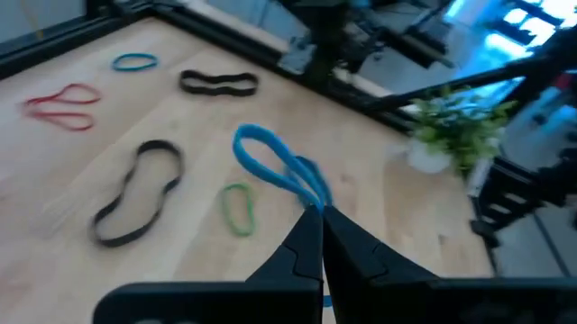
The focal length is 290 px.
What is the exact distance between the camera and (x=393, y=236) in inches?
16.28

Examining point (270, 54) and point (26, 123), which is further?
point (270, 54)

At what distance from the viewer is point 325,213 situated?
0.099m

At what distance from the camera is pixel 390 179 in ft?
1.652

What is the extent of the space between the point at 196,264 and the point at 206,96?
284mm

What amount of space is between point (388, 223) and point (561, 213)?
298.5 centimetres

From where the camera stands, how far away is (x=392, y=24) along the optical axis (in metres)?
0.975

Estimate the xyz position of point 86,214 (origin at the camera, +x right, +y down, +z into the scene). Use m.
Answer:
(-0.201, 0.049, 0.284)

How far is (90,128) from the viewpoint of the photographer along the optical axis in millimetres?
354

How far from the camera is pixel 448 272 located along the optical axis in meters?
0.404

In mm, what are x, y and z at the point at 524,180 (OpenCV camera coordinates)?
(524, 35, 648)

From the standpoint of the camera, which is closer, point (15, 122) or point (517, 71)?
point (15, 122)

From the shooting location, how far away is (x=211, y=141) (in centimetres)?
41.2

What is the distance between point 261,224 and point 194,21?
48.3 centimetres

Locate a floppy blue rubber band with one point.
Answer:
(271,164)

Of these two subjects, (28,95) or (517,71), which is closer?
(28,95)

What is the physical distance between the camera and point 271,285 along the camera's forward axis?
0.115 feet

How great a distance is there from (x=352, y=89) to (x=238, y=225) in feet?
1.423
